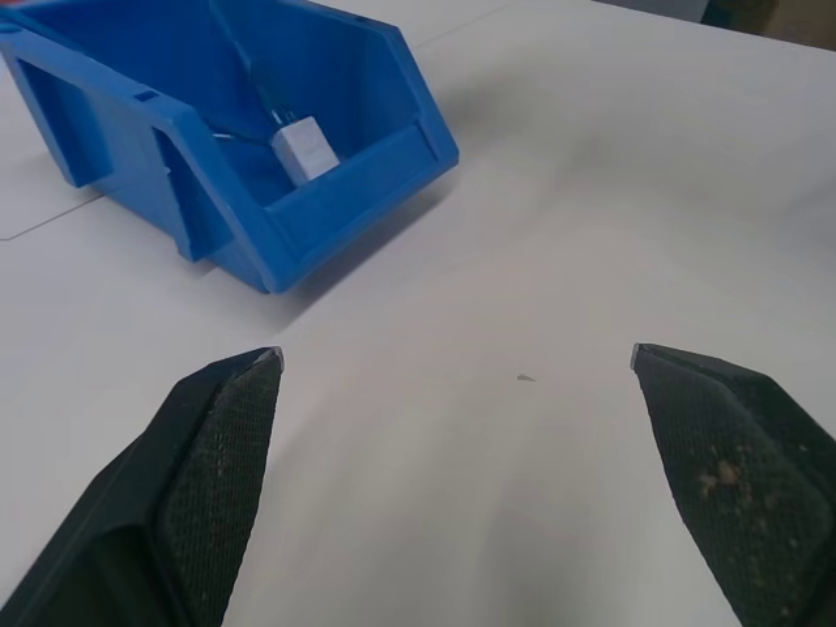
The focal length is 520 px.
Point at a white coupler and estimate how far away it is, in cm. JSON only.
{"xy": [305, 145], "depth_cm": 24.2}
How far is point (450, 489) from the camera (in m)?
0.160
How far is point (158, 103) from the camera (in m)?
0.168
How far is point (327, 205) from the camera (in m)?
0.193
